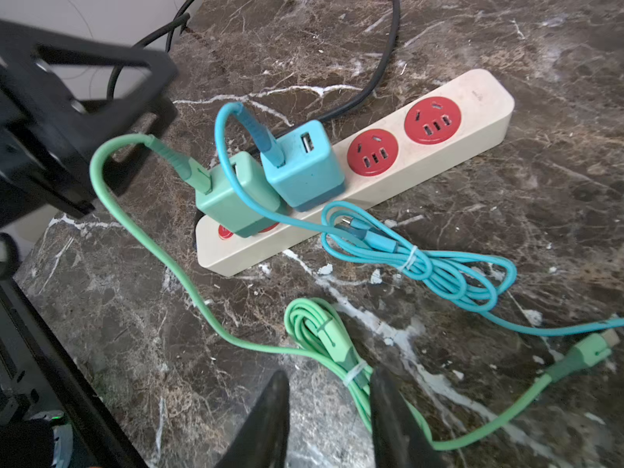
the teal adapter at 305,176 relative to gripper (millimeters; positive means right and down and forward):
-15, -47, 88
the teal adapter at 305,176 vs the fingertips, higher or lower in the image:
higher
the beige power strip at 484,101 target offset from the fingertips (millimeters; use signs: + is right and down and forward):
102, -83, 130
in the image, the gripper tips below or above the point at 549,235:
below
